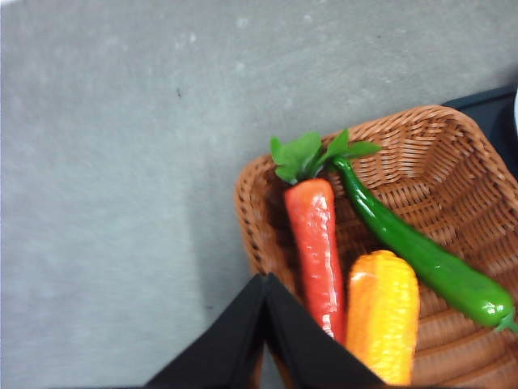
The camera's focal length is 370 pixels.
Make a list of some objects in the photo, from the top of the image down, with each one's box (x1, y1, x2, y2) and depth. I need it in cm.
dark blue tray: [444, 85, 518, 179], 35.6 cm
brown wicker basket: [235, 106, 518, 388], 31.6 cm
red carrot: [271, 130, 379, 344], 27.1 cm
yellow corn: [346, 250, 419, 385], 24.2 cm

